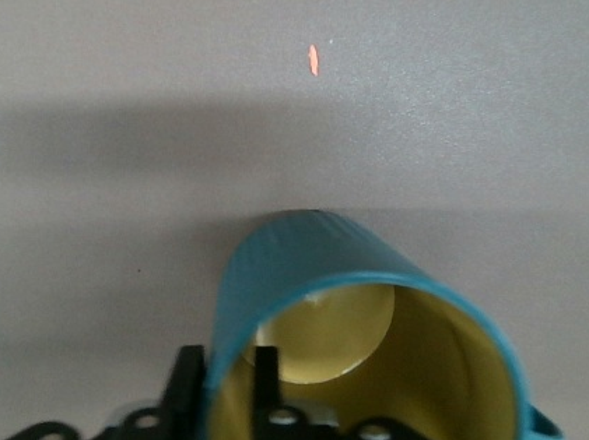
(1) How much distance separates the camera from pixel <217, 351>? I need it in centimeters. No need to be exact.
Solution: The camera is 14 cm from pixel <217, 351>.
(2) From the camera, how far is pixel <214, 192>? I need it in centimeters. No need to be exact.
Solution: The camera is 21 cm from pixel <214, 192>.
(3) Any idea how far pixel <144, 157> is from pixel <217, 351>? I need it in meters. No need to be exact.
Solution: My estimate is 0.10 m.
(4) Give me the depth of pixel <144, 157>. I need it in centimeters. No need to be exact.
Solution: It's about 21 cm away.
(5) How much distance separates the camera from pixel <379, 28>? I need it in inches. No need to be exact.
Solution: The depth is 8 in.
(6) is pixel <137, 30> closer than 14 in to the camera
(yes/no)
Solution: Yes.
